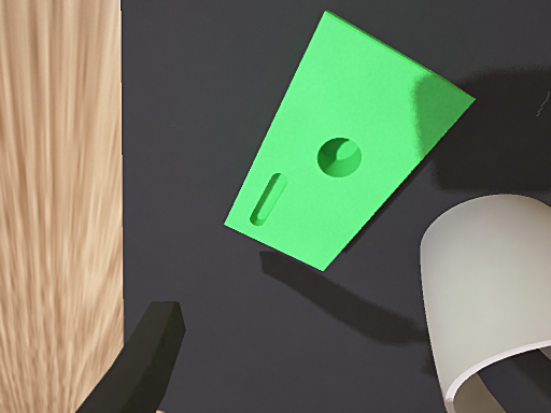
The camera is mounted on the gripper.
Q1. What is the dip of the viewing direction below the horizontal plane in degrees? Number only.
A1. 54

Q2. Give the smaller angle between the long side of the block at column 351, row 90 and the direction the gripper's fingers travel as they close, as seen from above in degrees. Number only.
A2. 64

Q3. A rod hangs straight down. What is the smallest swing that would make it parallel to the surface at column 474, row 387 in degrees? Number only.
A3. 3

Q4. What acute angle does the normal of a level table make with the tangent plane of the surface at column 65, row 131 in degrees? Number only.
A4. 90

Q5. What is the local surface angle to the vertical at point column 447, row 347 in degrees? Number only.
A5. 2

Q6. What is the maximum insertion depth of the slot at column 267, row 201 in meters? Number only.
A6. 0.004

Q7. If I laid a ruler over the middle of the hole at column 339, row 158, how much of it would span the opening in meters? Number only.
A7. 0.013

